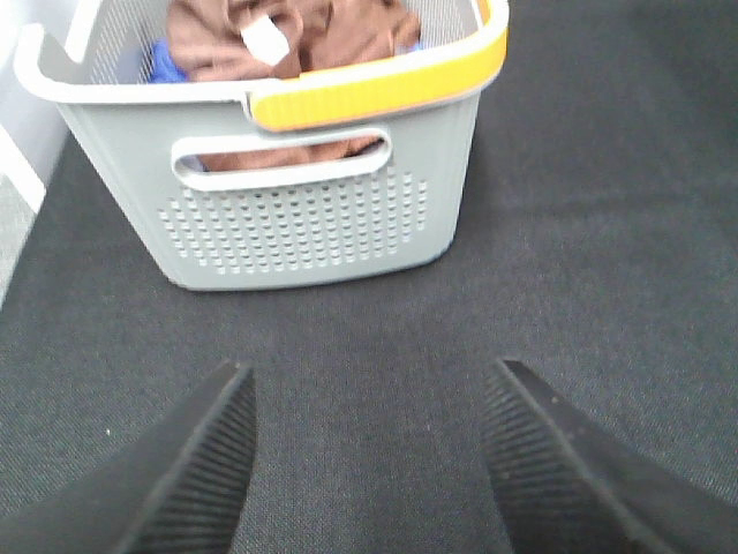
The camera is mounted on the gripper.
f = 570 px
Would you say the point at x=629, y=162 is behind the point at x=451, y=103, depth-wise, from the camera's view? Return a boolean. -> true
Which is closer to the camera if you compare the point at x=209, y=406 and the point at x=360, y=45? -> Comparing the point at x=209, y=406 and the point at x=360, y=45, the smaller distance from the camera belongs to the point at x=209, y=406.
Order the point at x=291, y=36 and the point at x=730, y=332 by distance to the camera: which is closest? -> Looking at the point at x=291, y=36 and the point at x=730, y=332, what sits nearer the lens is the point at x=730, y=332.
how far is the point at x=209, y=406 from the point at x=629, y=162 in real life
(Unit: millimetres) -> The vector from the point at x=629, y=162 to the point at x=209, y=406 has a length of 487 millimeters.
